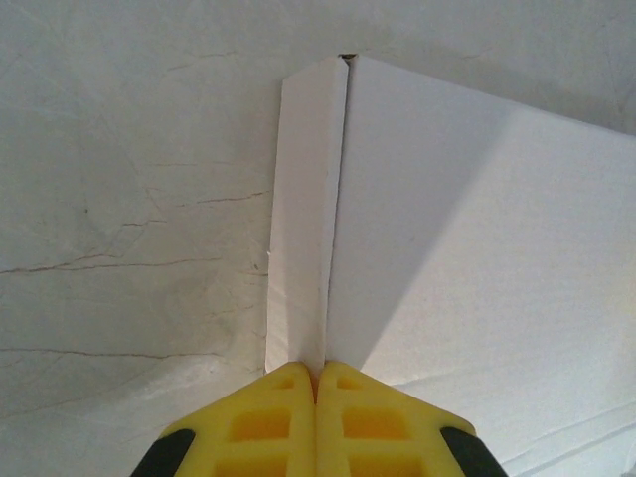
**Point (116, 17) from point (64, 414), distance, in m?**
0.090 m

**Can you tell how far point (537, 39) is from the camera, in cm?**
14.4 cm

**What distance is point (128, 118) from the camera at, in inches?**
3.4 in

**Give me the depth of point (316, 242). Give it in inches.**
3.4 in

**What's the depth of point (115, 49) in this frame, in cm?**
8.2 cm

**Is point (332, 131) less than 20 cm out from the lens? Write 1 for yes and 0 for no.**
1

